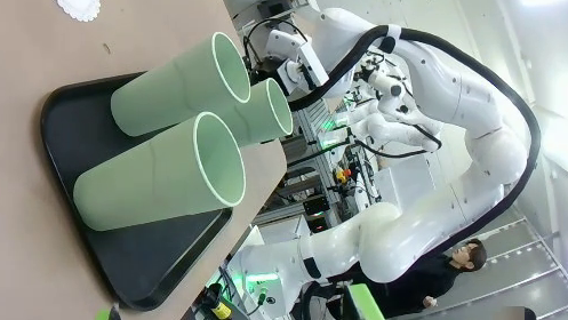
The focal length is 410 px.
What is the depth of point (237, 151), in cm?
39.0
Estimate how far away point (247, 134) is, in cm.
55.2
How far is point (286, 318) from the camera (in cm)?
112.3
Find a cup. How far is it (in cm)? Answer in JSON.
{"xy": [186, 170], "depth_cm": 32.2}
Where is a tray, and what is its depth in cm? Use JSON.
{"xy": [143, 261], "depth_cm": 44.4}
